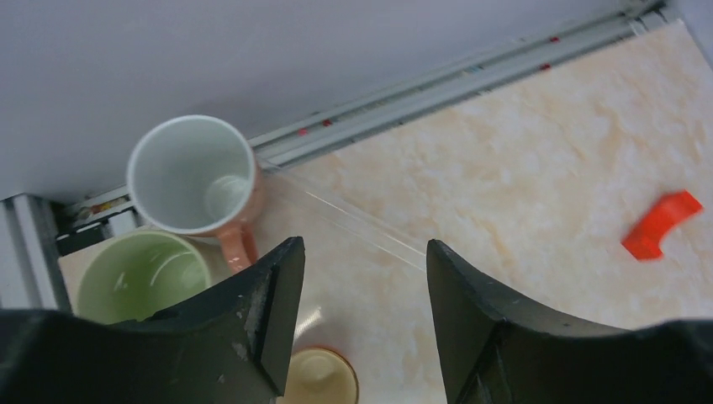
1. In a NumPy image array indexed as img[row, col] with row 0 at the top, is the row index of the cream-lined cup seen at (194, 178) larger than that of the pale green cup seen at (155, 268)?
No
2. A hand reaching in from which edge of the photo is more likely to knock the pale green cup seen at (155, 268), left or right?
Left
